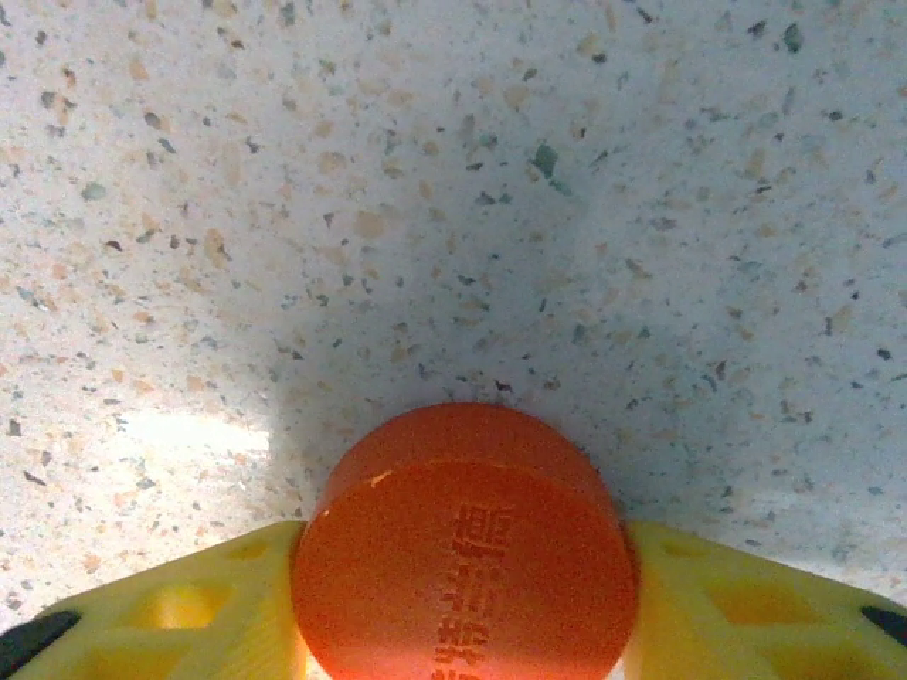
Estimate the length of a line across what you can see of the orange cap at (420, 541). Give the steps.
True span ≈ 4.5 cm
Edge pixels: (301, 541), (624, 541)
Apparent span = 624 - 301 = 323 px
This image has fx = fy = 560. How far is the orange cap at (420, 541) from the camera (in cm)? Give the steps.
Depth = focal length * true span / apparent span = 560 * 4.5 / 323 = 7.8 cm
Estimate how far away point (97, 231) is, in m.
0.085
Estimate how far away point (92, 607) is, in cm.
6.5
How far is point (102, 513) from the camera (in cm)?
10.1
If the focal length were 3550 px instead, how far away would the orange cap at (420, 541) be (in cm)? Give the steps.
Depth = focal length * true span / apparent span = 3550 * 4.5 / 323 = 49.5 cm
